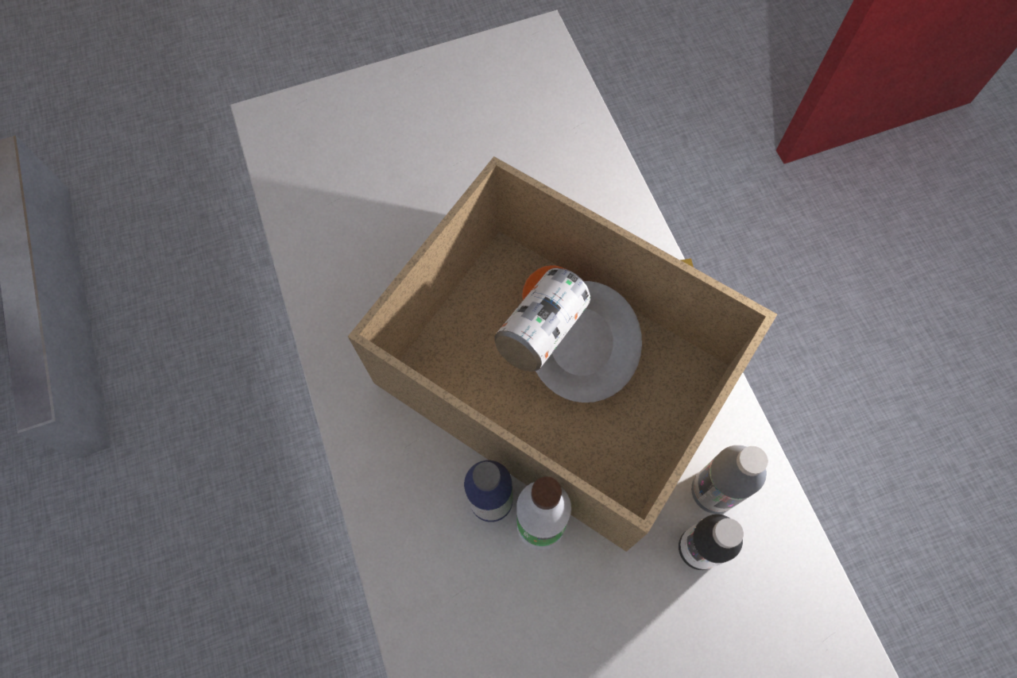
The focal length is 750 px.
[INFO] the plate seen at (596,349) observed depth: 100 cm.
[INFO] distance camera to the bottle seen at (711,542): 83 cm.
[INFO] point (115,231) observed depth: 202 cm.
[INFO] farther of point (52,425) and point (398,318): Point (52,425).
[INFO] depth of point (686,330): 102 cm.
[INFO] estimated 3D distance, the bottle seen at (711,542) to point (451,370): 41 cm.
[INFO] point (772,437) range from camera: 99 cm.
[INFO] point (451,370) observed depth: 103 cm.
